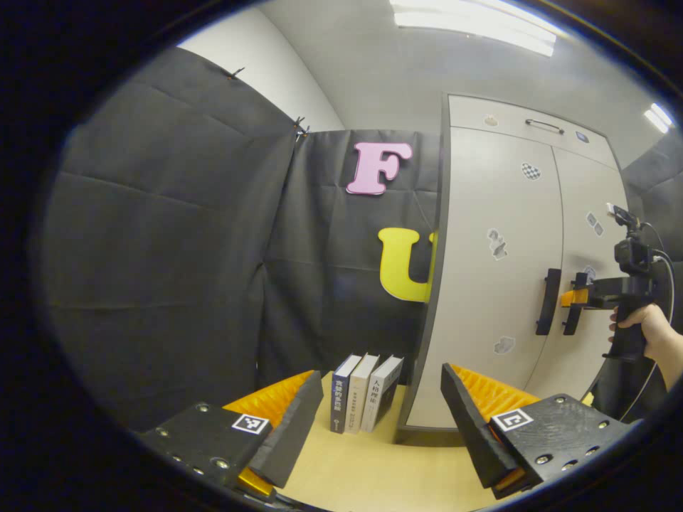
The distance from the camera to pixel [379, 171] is 99.8 cm.
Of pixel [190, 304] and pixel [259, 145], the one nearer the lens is pixel [190, 304].
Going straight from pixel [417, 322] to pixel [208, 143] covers 116.9 cm.
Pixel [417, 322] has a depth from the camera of 84.7 cm.
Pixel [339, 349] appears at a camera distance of 96.0 cm.
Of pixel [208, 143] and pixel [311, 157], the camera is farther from pixel [311, 157].
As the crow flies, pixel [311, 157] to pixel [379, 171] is 39.1 cm.
